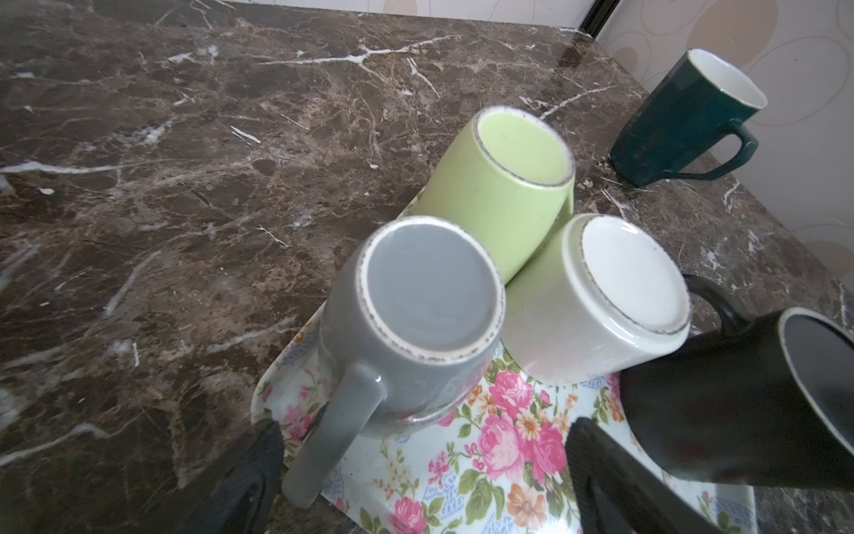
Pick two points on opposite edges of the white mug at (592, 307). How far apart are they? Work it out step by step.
Physical size ≈ 8.1 cm
Edge pixels: (564, 226), (614, 371)
Size in the image = √((614 − 564)² + (371 − 226)²) = 153 px
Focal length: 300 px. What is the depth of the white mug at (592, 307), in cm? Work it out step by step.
Distance = focal length × physical size ÷ size in the image = 300 × 8.1 ÷ 153 = 15.9 cm
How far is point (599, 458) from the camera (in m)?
0.077
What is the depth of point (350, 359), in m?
0.096
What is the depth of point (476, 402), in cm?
18.9
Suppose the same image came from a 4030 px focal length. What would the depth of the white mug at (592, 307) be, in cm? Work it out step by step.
Distance = focal length × physical size ÷ size in the image = 4030 × 8.1 ÷ 153 = 213.4 cm
